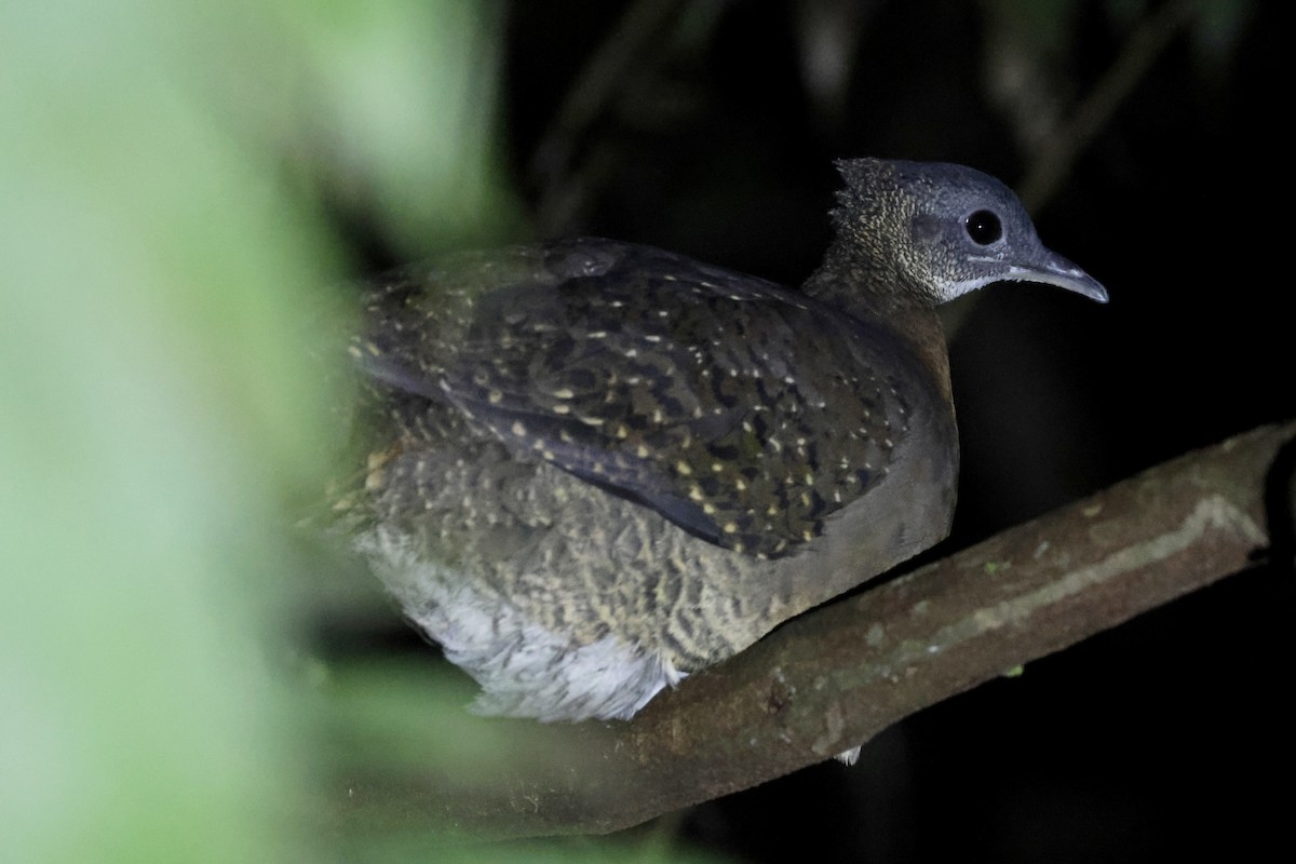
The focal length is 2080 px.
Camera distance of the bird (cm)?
It's 80.6 centimeters away.
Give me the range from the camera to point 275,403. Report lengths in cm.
The camera is 43.2 centimeters from point 275,403.
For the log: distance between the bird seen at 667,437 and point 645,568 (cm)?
5.8 centimeters
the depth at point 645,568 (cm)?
83.1 centimeters or so.
